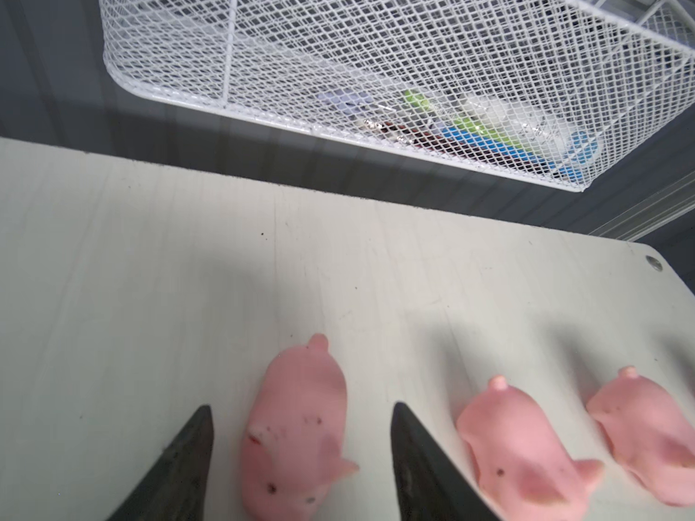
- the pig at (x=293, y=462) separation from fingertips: 10 millimetres
